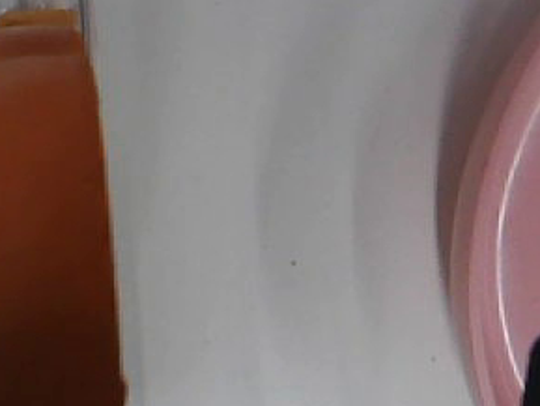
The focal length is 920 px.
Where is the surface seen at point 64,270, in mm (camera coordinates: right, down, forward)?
(-24, 8, 104)

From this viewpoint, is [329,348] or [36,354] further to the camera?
[329,348]

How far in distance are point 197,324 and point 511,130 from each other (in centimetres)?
9.4

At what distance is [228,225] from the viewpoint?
24.7 cm

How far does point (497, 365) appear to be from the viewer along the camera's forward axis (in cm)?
24.9

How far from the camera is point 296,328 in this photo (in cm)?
25.6

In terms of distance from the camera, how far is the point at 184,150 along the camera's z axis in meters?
0.241

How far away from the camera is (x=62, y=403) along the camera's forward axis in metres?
0.104

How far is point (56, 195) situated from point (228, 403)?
16.0 centimetres

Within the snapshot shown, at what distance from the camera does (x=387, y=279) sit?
0.258 metres

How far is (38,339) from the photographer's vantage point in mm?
103

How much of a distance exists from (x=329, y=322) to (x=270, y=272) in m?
0.022

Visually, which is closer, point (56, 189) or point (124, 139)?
point (56, 189)

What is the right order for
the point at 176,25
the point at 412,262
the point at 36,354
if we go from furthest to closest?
the point at 412,262 > the point at 176,25 > the point at 36,354

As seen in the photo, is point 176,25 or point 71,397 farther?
point 176,25

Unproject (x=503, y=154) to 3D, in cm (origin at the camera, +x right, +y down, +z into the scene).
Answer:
(5.6, -1.2, 23.4)

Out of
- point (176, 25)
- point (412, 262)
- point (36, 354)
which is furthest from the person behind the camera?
point (412, 262)

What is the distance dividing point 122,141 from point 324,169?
54 millimetres

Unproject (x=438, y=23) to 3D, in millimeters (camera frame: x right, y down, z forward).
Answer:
(44, -47, 248)

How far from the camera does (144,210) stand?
24.2cm

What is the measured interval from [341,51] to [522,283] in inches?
3.05

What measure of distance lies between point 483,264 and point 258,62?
0.246 feet

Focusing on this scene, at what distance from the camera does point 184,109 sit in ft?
0.785
